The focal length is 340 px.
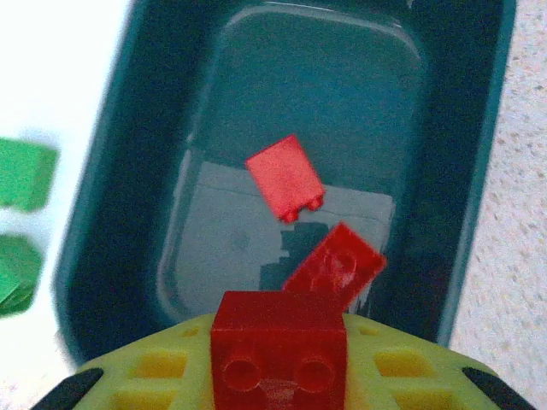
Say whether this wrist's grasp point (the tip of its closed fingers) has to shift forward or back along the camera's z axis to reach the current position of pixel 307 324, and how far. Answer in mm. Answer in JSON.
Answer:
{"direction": "back", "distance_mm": 21}

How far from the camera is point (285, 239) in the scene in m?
0.199

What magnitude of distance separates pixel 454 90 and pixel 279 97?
96mm

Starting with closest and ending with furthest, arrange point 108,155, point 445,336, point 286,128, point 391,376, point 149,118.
point 391,376 < point 445,336 < point 108,155 < point 149,118 < point 286,128

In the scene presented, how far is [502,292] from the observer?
18.9 cm

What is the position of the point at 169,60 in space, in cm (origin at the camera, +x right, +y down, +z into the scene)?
(-5.7, -8.0, 18.0)

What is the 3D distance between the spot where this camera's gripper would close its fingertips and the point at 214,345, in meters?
0.028

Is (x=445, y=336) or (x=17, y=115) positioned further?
(x=17, y=115)

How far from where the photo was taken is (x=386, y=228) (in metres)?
0.195

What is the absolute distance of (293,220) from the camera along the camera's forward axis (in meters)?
0.193

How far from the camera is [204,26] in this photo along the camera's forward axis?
201 millimetres

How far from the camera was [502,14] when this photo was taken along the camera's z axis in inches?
5.41

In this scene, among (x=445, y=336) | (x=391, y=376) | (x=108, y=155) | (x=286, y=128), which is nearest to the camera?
(x=391, y=376)

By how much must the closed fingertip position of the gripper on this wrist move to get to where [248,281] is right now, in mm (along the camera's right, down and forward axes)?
(-17, 9, 106)

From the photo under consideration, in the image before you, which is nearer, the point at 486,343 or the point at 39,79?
the point at 486,343

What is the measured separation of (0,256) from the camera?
0.607 feet

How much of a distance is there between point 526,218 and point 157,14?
22.9cm

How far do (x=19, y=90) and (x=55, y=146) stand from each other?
0.049m

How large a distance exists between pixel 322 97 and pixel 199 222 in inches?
4.20

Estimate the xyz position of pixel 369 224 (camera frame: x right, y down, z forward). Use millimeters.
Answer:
(56, 9, 198)

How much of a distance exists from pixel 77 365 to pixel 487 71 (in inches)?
8.36

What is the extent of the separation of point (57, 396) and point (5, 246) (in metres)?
0.185

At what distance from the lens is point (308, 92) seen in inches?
8.04

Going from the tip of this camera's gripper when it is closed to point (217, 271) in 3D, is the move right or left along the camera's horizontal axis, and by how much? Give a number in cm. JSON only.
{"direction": "left", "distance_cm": 3.6}

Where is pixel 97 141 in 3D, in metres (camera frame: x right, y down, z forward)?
(-0.079, -0.030, 0.148)

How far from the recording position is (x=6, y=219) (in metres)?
0.215
